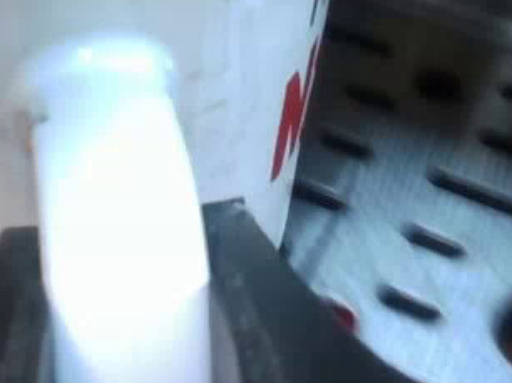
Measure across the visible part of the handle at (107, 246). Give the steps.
True span ≈ 1.5 cm
Edge pixels: (41, 254), (204, 235)
Apparent span = √((204 − 41)² + (254 − 235)²) = 164 px
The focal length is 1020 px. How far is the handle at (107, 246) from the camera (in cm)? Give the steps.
Distance = focal length × true span / apparent span = 1020 × 1.5 / 164 = 9.3 cm
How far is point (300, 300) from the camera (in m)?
0.08
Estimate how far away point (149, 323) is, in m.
0.09
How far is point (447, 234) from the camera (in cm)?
20.3
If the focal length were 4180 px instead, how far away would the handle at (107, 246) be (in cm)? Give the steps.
Distance = focal length × true span / apparent span = 4180 × 1.5 / 164 = 38.2 cm
